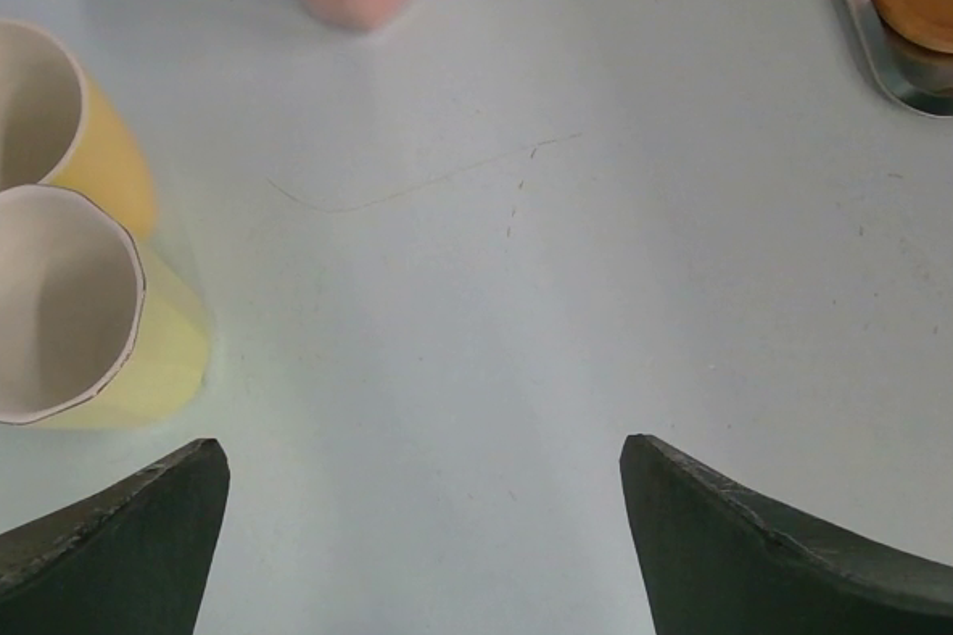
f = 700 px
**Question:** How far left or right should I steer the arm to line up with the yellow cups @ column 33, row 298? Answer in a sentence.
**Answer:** I'd say 0.143 meters left.

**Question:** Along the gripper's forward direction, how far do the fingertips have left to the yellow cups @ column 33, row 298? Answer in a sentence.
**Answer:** The yellow cups @ column 33, row 298 is 0.100 meters ahead.

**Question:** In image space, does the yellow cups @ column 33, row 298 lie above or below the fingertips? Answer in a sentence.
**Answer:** In the 2D image, the yellow cups @ column 33, row 298 is above the fingertips.

